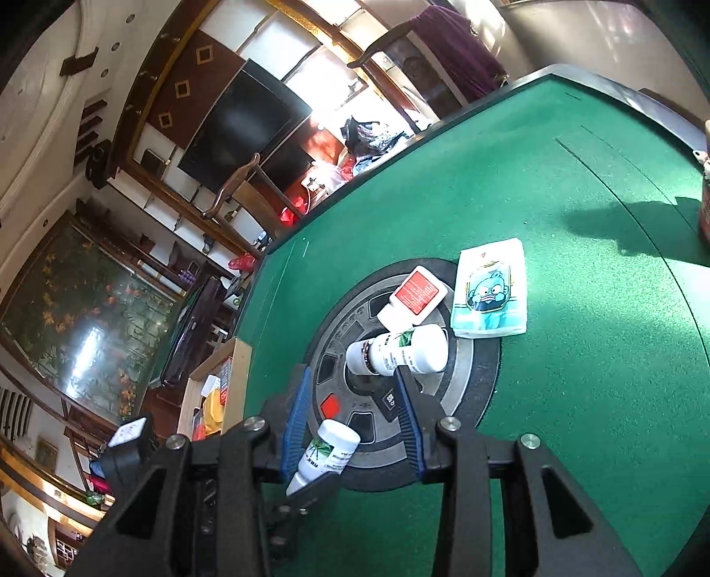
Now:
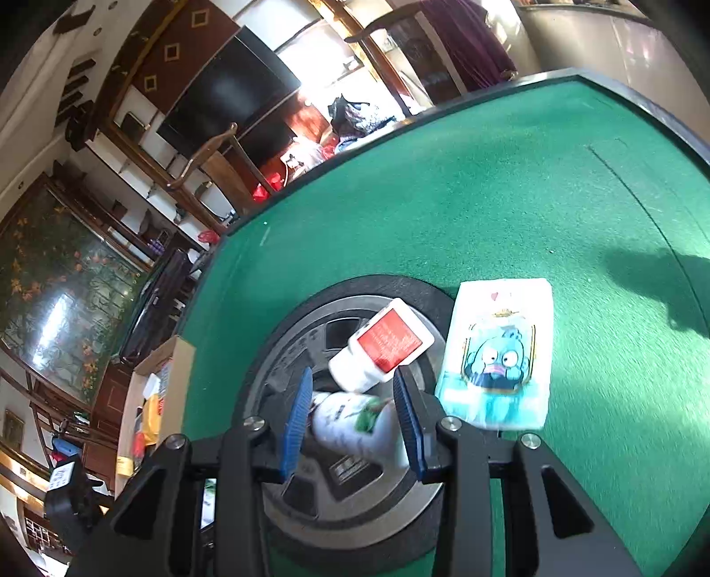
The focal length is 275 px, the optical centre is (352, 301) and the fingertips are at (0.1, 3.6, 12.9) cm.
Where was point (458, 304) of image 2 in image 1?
[460, 265]
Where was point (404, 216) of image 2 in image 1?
[418, 215]
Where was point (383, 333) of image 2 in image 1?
[412, 287]
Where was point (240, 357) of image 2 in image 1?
[298, 343]
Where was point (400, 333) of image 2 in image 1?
[423, 285]
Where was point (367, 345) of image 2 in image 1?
[402, 296]
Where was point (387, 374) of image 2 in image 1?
[418, 316]
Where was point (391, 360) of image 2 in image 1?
[419, 305]
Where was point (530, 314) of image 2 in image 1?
[506, 260]
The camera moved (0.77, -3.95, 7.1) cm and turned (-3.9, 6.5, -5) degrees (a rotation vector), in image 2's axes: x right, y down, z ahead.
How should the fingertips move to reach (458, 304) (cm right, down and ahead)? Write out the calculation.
Match in image 1: (460, 265)
Lens distortion: too large to triangulate
Depth: about 14.3 cm
Right of the camera: about 5.9 cm
Down from the camera: about 0.2 cm
From the fingertips = (right, down, depth) - fingertips = (5.9, 0.2, 14.3) - (0.1, 3.6, 12.9) = (5.8, -3.4, 1.4) cm
Between the fingers? no
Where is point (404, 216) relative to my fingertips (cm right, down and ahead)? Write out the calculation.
Match in image 1: (418, 215)
Lens distortion: too large to triangulate
Depth: about 24.9 cm
Right of the camera: about 5.0 cm
Down from the camera: about -8.0 cm
From the fingertips = (right, down, depth) - fingertips = (5.0, -8.0, 24.9) - (0.1, 3.6, 12.9) = (4.9, -11.6, 12.0) cm
Between the fingers? no
